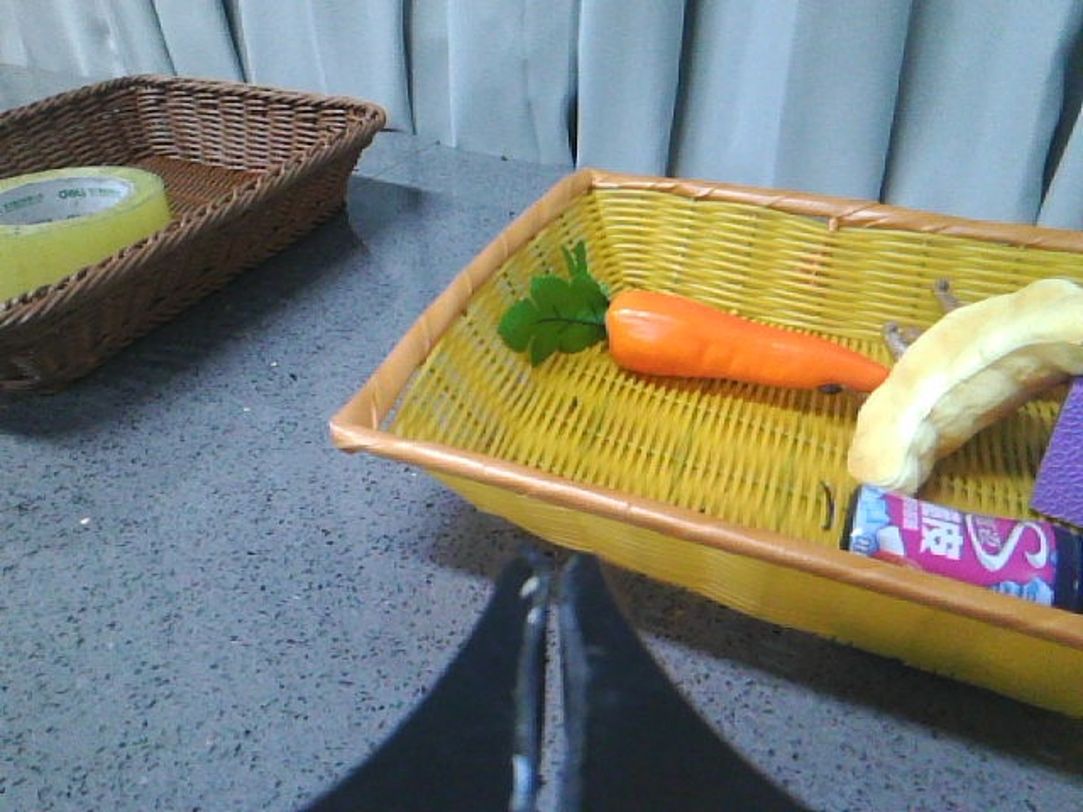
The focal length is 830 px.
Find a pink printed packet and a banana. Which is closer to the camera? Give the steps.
Pink printed packet: pixel (948, 540), depth ≈ 27.1 cm
Banana: pixel (965, 379), depth ≈ 34.2 cm
Compare the depths: 27.1 < 34.2
Closer to the camera: pink printed packet
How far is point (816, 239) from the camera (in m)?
0.461
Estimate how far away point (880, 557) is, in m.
0.272
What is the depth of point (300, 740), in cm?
26.3
